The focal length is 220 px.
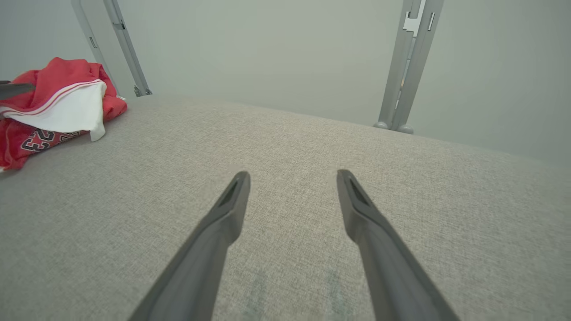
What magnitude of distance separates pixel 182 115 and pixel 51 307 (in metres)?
0.298

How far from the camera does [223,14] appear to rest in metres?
0.640

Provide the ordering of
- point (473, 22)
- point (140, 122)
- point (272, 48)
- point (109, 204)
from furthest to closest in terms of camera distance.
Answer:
1. point (272, 48)
2. point (473, 22)
3. point (140, 122)
4. point (109, 204)

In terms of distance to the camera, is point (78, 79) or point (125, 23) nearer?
point (78, 79)

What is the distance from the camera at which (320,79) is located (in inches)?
24.54

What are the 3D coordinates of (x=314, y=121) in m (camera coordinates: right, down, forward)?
(0.043, -0.064, 0.356)

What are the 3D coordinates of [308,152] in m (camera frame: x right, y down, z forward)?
(0.026, -0.011, 0.267)

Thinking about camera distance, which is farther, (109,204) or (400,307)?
(109,204)

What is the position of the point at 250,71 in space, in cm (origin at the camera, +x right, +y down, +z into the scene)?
(-11.8, -29.0, 70.4)

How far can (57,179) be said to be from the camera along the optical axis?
24.7 centimetres

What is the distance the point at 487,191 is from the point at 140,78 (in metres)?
1.177

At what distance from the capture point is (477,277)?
14.3cm

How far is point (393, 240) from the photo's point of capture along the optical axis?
71 mm

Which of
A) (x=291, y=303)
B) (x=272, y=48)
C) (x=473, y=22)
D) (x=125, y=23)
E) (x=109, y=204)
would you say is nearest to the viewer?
(x=291, y=303)

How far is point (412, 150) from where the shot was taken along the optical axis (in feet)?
0.897

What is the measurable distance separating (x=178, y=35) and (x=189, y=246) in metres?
0.893

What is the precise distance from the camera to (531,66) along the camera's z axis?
42.0 cm

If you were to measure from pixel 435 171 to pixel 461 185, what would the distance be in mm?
27

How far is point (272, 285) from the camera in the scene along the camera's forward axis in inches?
5.72

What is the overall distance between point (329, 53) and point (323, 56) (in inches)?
0.75

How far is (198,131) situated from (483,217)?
33.6cm

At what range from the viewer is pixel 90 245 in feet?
0.575

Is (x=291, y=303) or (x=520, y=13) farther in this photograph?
(x=520, y=13)
